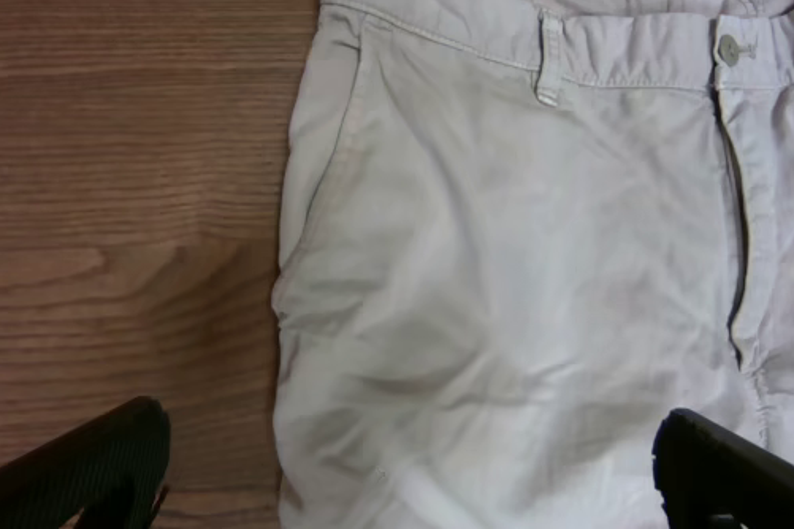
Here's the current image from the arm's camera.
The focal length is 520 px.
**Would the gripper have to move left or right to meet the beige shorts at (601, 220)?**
right

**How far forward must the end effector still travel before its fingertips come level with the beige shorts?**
0.190 m

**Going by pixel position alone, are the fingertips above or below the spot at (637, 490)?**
above

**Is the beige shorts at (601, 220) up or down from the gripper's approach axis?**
down

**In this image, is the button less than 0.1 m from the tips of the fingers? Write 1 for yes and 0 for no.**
0

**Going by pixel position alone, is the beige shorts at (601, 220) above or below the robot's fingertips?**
above

